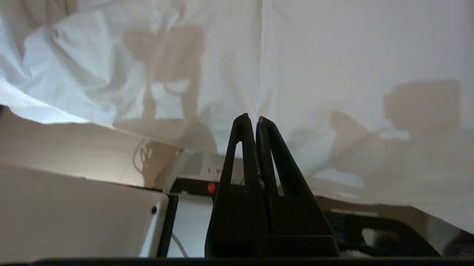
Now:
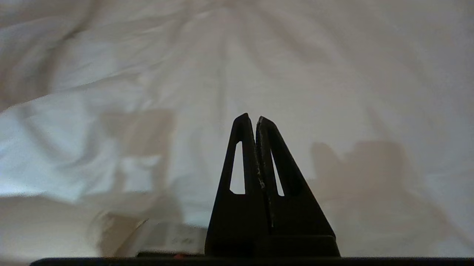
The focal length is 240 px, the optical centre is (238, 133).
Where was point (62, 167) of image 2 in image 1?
[93, 91]
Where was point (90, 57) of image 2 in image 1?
out of view
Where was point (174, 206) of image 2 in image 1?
[206, 135]
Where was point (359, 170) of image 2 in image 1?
[434, 96]
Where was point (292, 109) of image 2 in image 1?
[351, 15]
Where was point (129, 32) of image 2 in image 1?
out of view
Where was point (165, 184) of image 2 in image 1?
[196, 111]
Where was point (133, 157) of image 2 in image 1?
[163, 82]
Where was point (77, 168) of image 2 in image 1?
[108, 93]
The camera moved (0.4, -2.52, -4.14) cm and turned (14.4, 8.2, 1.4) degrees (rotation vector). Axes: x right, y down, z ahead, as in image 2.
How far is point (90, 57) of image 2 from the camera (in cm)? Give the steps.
Same point in image 1: out of view, so can't triangulate
Estimated depth ≈ 58.8 cm
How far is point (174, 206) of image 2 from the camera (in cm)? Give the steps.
Same point in image 1: (206, 135)
Lens distortion: small
Without the rotation = (206, 135) rotated by (-14.4, -8.2, -1.4) degrees = (169, 199)
Parallax in y = 199 − 206 = -7 px, too small to triangulate
Estimated depth ≈ 43.5 cm
